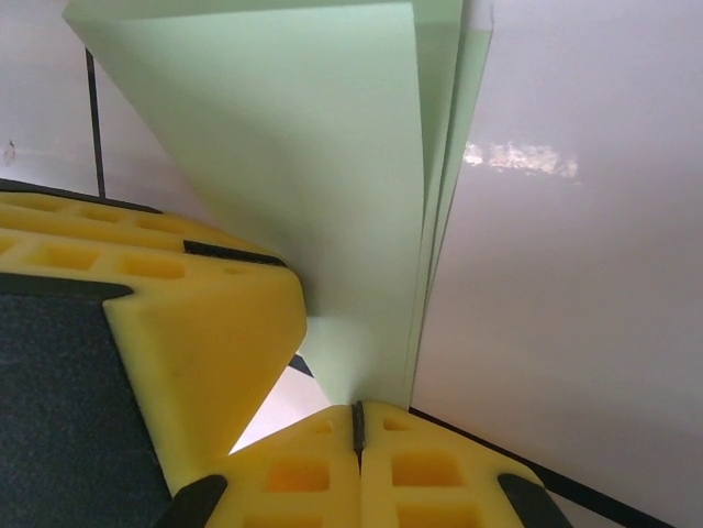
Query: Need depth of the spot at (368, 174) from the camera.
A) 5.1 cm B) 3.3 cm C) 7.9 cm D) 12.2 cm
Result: C) 7.9 cm
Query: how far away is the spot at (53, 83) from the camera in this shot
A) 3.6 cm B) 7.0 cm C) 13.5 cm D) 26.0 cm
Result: C) 13.5 cm
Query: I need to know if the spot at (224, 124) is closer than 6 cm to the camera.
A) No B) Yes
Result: A) No
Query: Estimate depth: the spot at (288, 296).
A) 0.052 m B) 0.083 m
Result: B) 0.083 m
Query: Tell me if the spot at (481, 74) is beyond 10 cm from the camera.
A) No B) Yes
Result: A) No
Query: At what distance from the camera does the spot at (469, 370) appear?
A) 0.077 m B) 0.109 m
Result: A) 0.077 m
